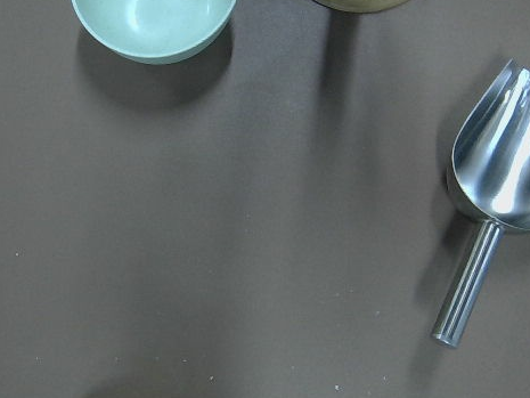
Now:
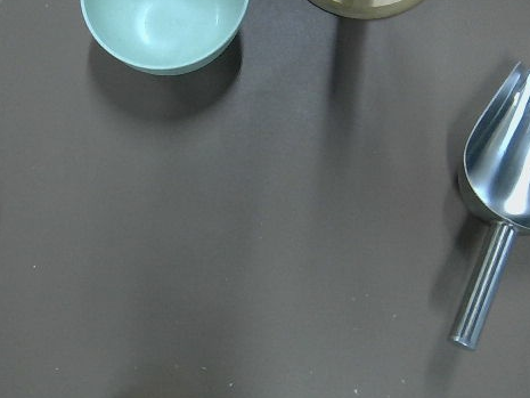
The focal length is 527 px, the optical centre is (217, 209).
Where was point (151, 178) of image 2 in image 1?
[137, 168]
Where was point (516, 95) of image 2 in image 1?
[507, 93]
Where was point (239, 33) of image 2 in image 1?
[230, 23]
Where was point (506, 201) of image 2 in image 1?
[493, 199]
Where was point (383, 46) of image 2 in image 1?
[375, 40]
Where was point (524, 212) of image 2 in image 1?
[511, 211]
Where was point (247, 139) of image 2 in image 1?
[236, 131]
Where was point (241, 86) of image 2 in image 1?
[230, 77]
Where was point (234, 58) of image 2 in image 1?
[225, 49]
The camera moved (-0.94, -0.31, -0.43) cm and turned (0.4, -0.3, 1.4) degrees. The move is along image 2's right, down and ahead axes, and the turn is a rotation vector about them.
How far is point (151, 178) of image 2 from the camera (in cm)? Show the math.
In image 1: (137, 168)
Lens distortion: small
Without the rotation = (137, 168) rotated by (-0.4, 0.3, -1.4) degrees = (139, 174)
Disparity in x = 139 − 151 = -12 px
Pixels from centre = 139 − 217 = -78 px
Depth = (focal length × move right − pixels from centre × move ahead) / disparity = (527 × (-0.94) − (-78) × (-0.43)) / (-12) = (-495.38 − 33.54) / (-12) = -528.92 / (-12) = 44.1 cm
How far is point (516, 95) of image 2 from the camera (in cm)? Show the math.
In image 1: (507, 93)
Lens distortion: small
Without the rotation = (507, 93) rotated by (-0.4, 0.3, -1.4) degrees = (507, 89)
Disparity in x = 507 − 516 = -9 px, too small to triangulate
Estimated depth ≈ 41.1 cm
